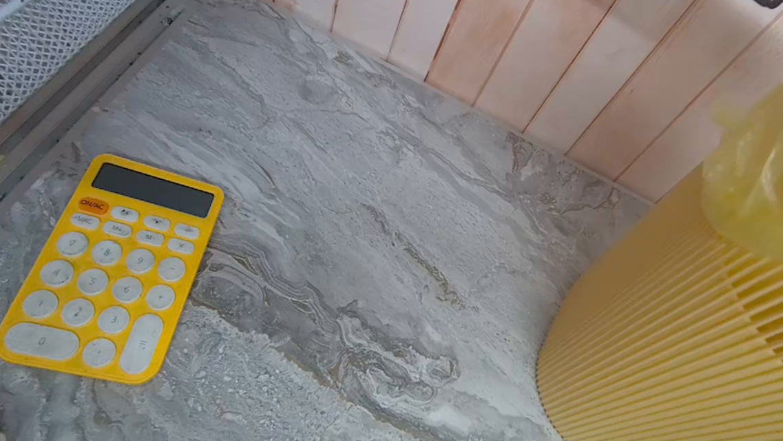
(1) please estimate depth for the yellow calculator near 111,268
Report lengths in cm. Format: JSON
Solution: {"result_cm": 29.9}
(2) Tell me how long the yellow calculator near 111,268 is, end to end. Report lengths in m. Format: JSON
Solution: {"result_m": 0.139}
